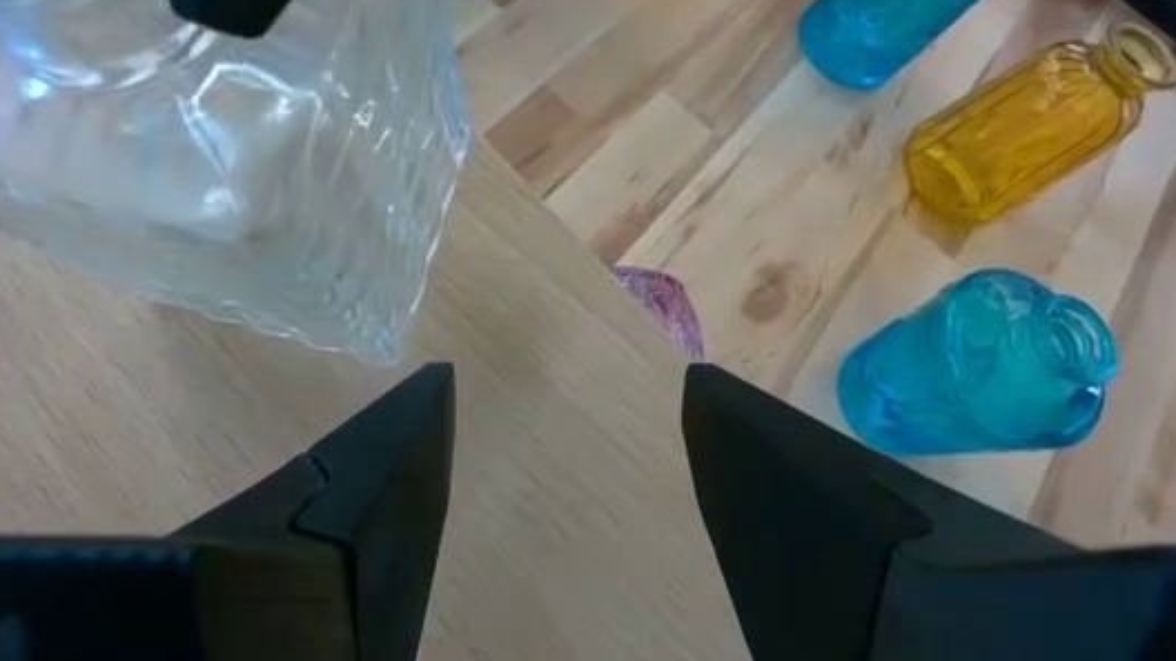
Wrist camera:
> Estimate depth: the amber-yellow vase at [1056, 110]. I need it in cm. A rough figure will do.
approx. 33 cm
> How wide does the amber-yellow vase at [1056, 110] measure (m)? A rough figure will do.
approx. 0.06 m
